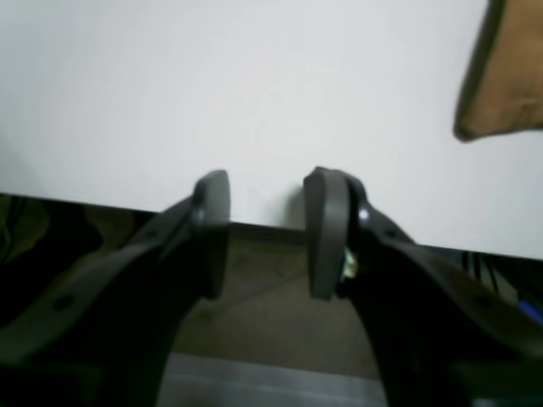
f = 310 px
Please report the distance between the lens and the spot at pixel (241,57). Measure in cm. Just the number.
12

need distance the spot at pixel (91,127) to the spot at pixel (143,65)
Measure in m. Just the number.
0.04

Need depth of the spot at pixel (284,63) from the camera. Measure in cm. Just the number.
12

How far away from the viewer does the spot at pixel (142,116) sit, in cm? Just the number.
13

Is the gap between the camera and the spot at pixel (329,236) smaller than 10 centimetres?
Yes.

